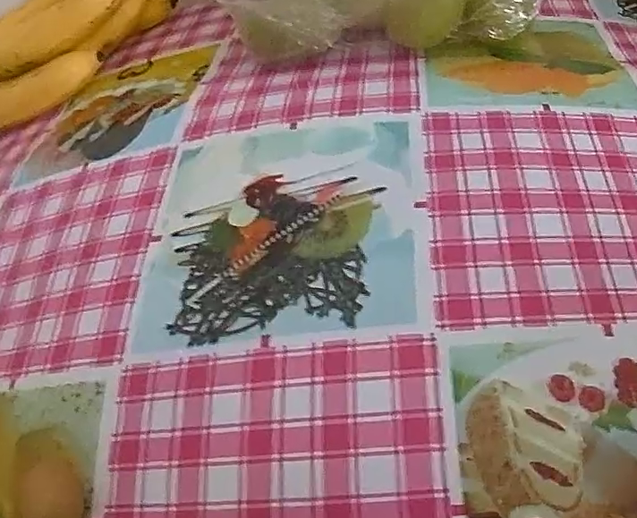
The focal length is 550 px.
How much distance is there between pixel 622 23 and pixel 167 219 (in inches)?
12.22

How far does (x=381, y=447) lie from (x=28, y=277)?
200 mm

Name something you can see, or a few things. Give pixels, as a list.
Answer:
- bananas (46,33)

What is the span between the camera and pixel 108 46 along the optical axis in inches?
14.73

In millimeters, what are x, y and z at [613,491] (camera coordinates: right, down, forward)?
(89, 70, 139)

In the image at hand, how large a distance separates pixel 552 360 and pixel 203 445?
123 mm

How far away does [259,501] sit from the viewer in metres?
0.163

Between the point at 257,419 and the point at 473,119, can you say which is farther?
the point at 473,119

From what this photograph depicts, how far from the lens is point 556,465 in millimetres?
149

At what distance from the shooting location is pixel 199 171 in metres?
0.267

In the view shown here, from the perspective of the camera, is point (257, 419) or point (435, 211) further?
point (435, 211)

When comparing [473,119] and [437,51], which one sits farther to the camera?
[437,51]

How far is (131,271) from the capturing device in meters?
0.237

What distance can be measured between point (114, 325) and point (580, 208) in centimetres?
19.8

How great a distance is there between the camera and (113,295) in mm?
231

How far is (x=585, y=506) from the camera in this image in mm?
139

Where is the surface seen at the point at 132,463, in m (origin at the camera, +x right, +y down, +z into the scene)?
(-0.070, 0.067, 0.181)

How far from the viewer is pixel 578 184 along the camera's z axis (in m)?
0.219
